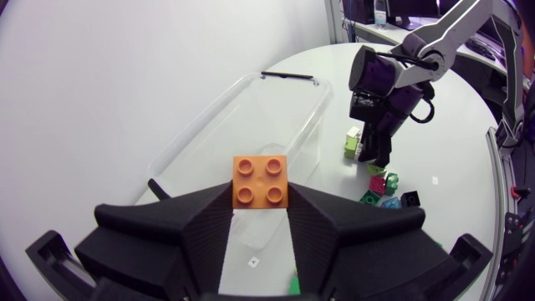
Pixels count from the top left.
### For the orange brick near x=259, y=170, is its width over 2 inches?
no

